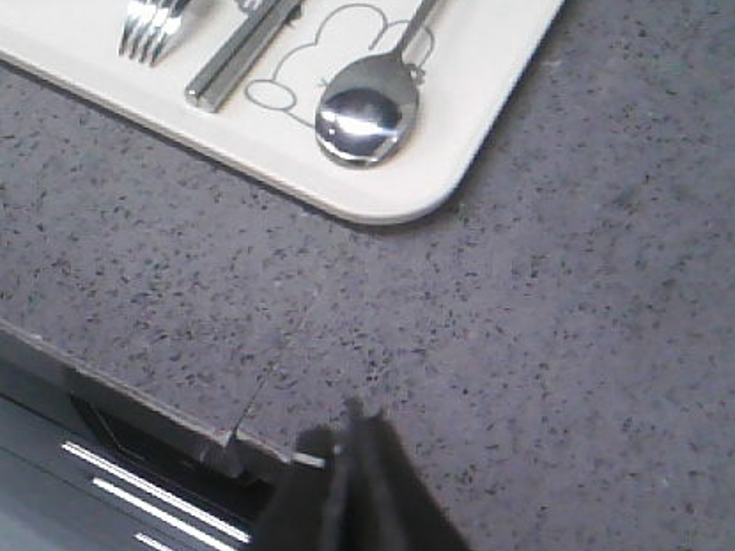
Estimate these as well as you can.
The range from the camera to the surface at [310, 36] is 364 mm.
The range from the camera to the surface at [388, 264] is 313 mm.
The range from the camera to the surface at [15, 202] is 319 mm.
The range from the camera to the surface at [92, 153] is 331 mm.
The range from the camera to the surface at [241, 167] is 328 mm.
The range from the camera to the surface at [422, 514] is 89 mm.
